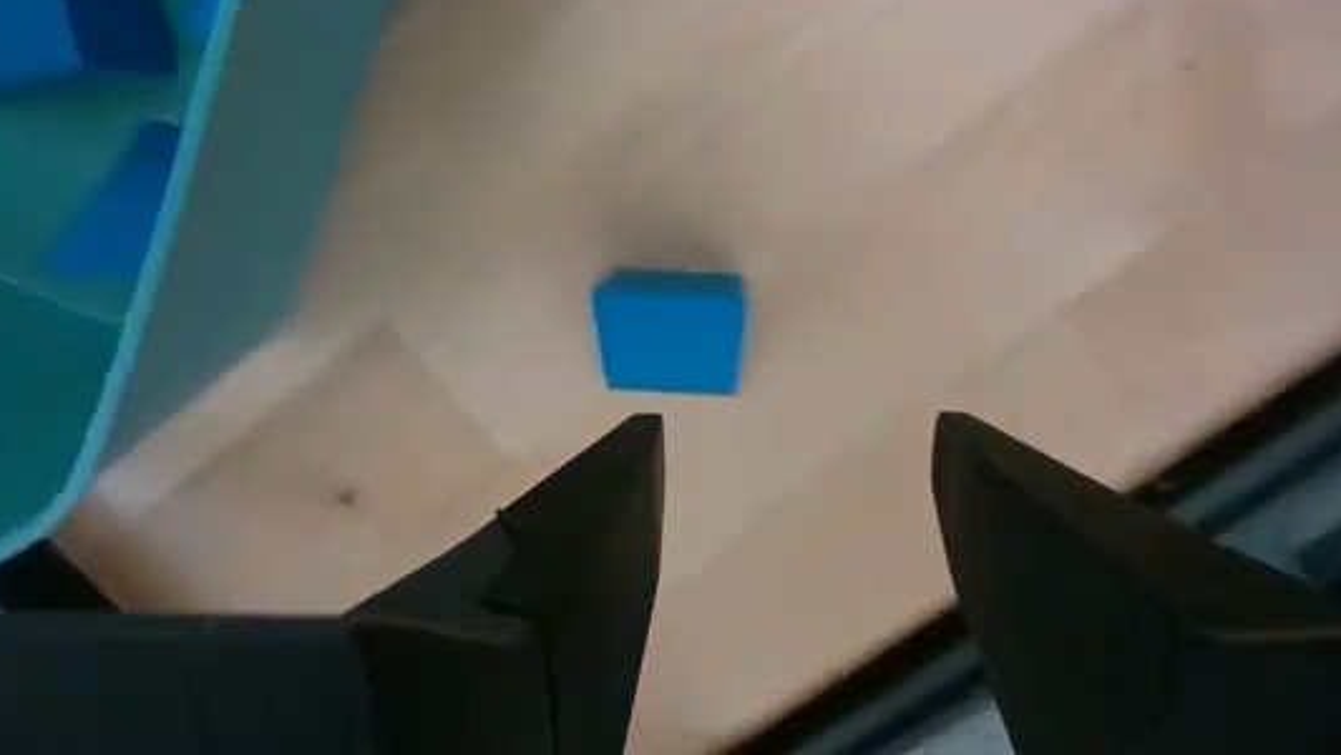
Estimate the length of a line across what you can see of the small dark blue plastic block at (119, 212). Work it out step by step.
True span ~ 4.3 cm
Opposite edges: (87, 278), (165, 123)
Span in the image = sqrt((165 - 87)**2 + (278 - 123)**2) = 174 px
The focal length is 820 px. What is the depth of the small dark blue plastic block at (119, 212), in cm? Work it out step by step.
Distance from the camera = focal length * true span / span in the image = 820 * 4.3 / 174 = 20.3 cm
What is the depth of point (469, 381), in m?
0.210
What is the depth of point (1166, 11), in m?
0.195
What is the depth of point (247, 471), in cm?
21.3
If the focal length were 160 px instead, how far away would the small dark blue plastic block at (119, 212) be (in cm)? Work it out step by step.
Distance from the camera = focal length * true span / span in the image = 160 * 4.3 / 174 = 4.0 cm
